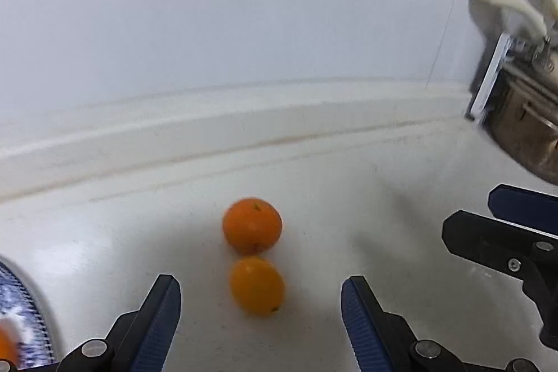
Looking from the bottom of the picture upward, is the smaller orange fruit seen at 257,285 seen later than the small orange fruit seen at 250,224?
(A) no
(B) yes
A

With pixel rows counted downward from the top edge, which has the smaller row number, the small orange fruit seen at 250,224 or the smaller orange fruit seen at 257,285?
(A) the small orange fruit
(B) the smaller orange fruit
A

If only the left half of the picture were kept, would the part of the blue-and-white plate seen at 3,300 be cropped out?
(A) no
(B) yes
A

